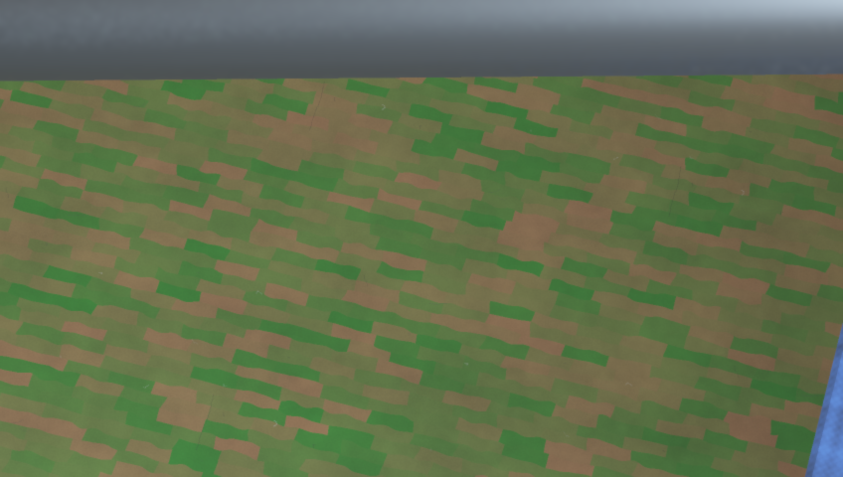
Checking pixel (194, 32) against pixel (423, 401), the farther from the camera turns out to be pixel (423, 401).
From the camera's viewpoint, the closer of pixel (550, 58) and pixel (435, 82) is pixel (550, 58).
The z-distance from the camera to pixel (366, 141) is 2.1 meters.
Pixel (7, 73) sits 0.7 meters from the camera.
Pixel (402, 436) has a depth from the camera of 2.0 meters.
